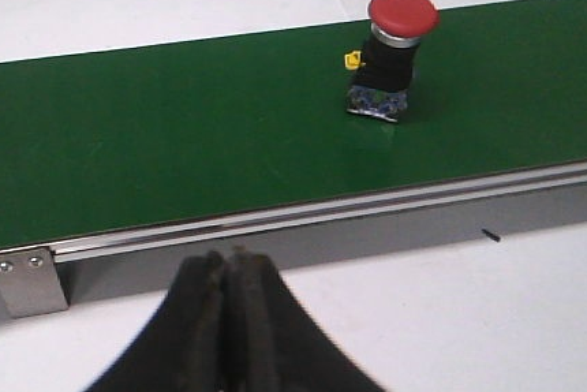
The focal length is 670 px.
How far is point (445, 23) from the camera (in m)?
0.474
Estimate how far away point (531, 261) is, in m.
0.430
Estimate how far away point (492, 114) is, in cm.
41.7
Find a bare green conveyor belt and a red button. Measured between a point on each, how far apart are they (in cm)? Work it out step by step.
Bare green conveyor belt: pixel (27, 152), depth ~ 39.7 cm
Red button: pixel (404, 12), depth ~ 36.8 cm
Gap in the image plane ~ 22.8 cm
Depth gap = 39.7 - 36.8 = 2.9 cm
Straight-line distance = sqrt(gap in the image plane**2 + depth gap**2) = sqrt(22.8**2 + 2.9**2) = 23.0 cm
